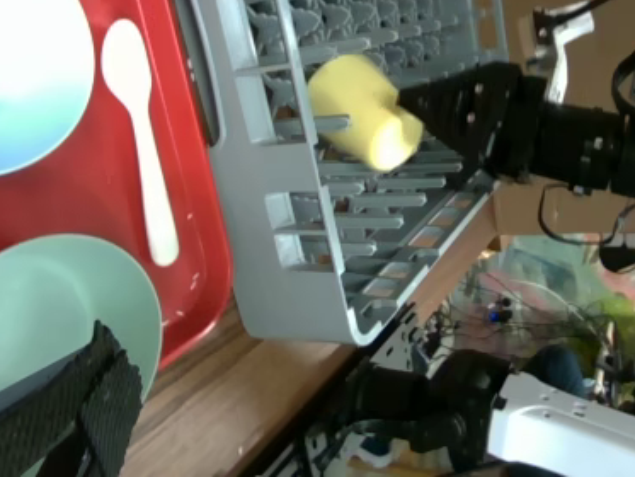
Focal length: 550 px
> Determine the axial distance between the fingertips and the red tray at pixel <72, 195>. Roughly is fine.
Around 21cm.
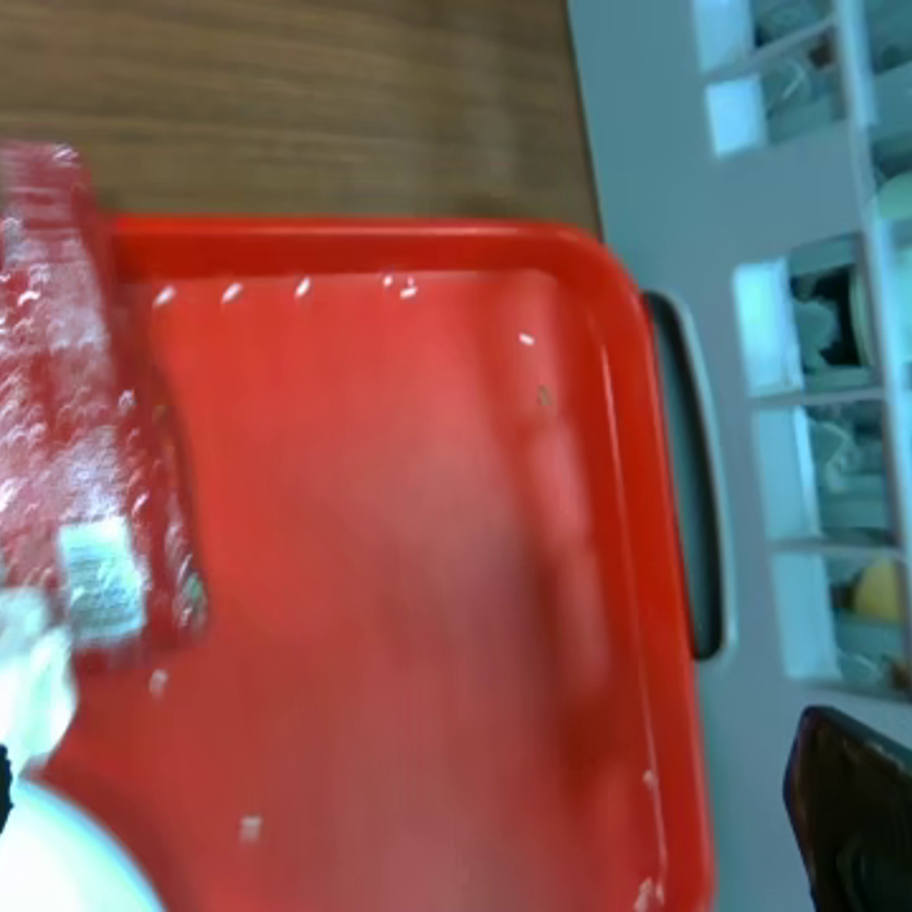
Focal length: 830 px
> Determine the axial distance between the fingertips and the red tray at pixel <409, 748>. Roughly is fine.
Around 13cm.
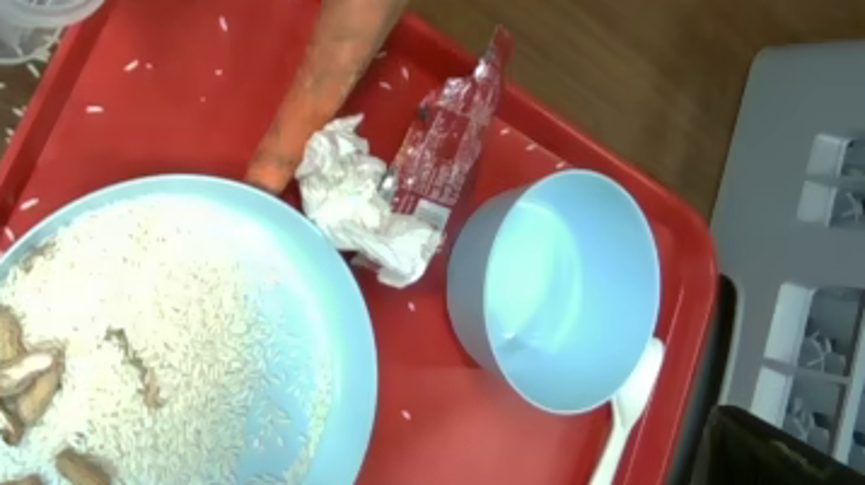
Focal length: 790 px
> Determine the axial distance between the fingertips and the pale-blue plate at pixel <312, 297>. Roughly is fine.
Around 22cm.
